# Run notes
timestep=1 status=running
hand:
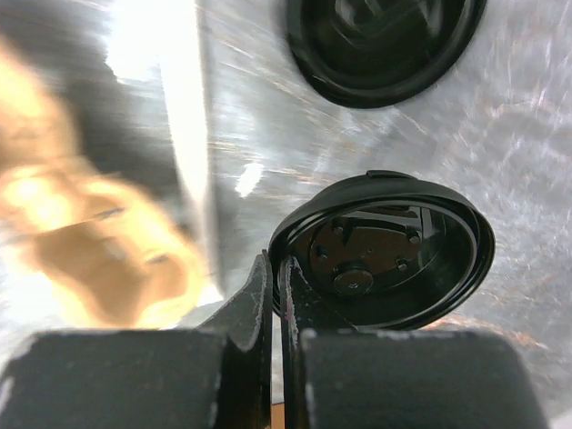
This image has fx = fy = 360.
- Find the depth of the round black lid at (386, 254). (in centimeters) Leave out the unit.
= 15.3
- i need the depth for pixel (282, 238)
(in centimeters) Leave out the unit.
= 12.9
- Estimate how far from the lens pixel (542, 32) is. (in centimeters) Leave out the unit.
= 18.6
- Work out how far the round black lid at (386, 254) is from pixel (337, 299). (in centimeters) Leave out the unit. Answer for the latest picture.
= 3.2
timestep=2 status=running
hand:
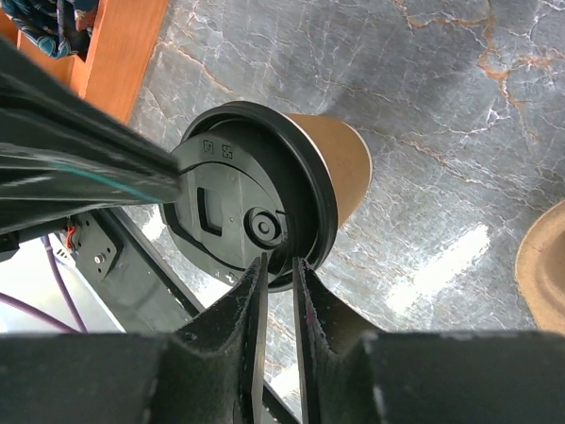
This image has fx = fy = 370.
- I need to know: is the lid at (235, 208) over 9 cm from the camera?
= yes
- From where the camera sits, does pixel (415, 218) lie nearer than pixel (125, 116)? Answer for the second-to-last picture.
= yes
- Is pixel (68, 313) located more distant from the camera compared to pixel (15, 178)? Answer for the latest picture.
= yes
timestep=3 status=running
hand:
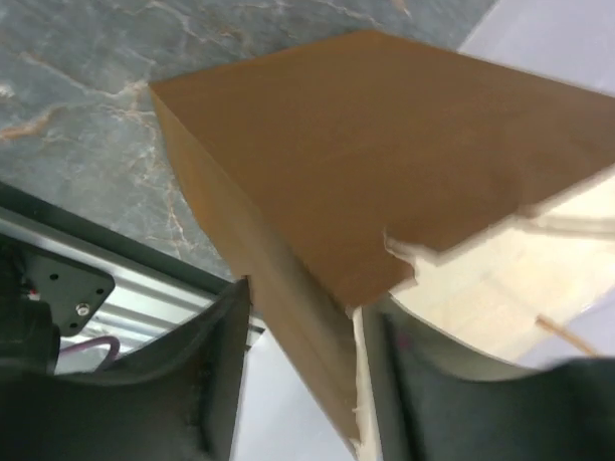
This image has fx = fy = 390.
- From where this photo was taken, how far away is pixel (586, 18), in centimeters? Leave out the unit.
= 42.2
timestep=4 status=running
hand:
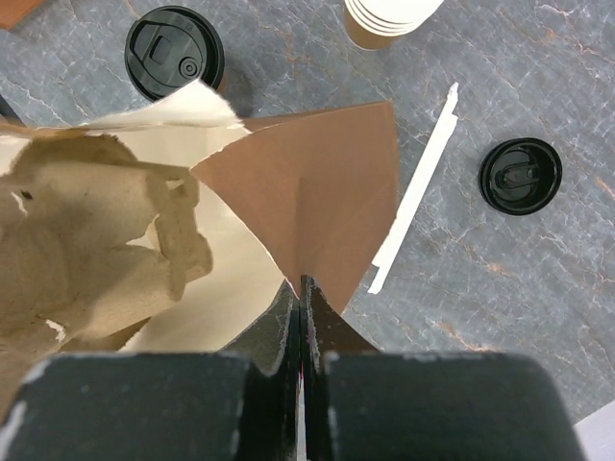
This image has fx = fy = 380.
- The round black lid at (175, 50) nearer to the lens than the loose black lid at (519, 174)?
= yes
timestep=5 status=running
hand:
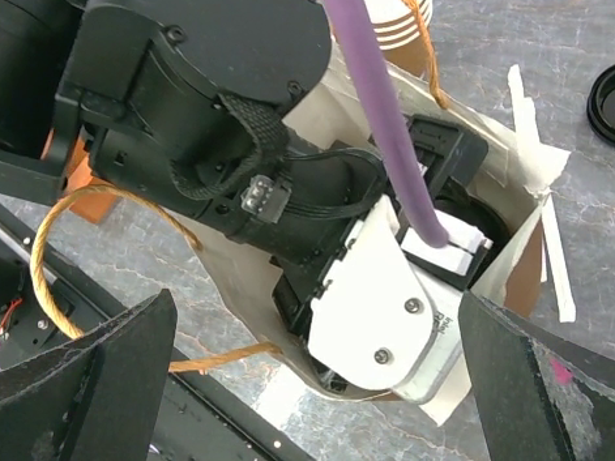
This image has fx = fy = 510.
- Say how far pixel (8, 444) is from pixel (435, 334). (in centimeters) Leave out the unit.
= 12.9
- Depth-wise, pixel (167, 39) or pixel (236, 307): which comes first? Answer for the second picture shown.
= pixel (236, 307)
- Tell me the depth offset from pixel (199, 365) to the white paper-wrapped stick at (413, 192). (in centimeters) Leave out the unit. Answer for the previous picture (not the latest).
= 42.5
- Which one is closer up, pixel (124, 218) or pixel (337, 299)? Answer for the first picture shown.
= pixel (337, 299)
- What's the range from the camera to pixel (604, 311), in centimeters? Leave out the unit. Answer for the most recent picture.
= 43.8
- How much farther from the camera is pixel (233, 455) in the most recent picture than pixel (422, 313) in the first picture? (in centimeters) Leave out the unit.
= 31.7
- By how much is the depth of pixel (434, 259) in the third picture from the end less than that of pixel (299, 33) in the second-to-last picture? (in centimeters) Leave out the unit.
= 30.9
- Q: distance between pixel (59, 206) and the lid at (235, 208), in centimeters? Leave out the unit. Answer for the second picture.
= 6.2
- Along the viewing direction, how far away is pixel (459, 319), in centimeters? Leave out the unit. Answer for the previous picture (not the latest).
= 49.2
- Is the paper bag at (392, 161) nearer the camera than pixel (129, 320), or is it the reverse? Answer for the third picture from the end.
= paper bag at (392, 161)
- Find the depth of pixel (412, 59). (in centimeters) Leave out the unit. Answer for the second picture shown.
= 19.8
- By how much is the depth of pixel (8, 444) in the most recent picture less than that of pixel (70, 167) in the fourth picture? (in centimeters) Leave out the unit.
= 6.7
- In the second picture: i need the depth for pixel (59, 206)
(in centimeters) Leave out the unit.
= 12.0
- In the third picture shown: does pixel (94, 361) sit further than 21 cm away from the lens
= yes
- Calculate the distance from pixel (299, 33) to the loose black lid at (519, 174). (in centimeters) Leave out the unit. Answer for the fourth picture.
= 30.8
